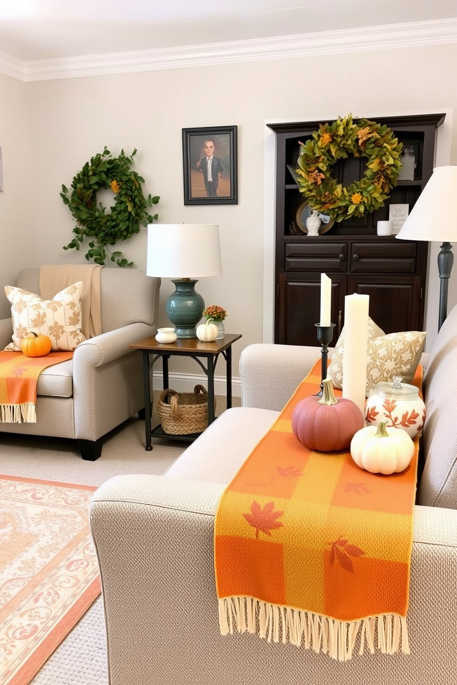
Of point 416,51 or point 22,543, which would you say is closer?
point 22,543

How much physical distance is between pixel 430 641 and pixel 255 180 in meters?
3.19

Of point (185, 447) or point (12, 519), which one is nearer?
point (12, 519)

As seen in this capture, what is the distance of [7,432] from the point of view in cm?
337

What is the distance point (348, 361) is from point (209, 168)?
2.69 metres

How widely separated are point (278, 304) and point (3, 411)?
1765 mm

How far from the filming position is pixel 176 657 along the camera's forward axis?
1296mm

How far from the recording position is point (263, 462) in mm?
1397

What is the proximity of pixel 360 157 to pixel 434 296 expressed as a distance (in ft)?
3.18

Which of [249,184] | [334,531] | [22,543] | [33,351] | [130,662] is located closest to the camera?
[334,531]

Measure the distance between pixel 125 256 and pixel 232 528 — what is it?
3.28 m

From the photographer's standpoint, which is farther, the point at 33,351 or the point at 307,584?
the point at 33,351

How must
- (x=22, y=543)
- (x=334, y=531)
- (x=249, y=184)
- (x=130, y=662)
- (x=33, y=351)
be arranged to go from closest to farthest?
(x=334, y=531)
(x=130, y=662)
(x=22, y=543)
(x=33, y=351)
(x=249, y=184)

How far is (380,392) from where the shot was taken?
1525mm

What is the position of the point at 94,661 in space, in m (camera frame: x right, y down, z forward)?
(-0.39, 0.92, 1.65)

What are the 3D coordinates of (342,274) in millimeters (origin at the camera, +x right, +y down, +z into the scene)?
(703, -424, 3547)

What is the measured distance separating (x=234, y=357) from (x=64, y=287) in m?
1.27

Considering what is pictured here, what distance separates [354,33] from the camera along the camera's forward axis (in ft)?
11.3

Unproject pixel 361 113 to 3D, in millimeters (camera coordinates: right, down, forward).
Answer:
(824, -1423, 3549)

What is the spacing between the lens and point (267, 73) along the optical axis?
12.1 ft

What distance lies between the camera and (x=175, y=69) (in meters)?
3.84

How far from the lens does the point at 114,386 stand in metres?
3.22

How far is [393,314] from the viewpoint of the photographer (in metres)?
3.50
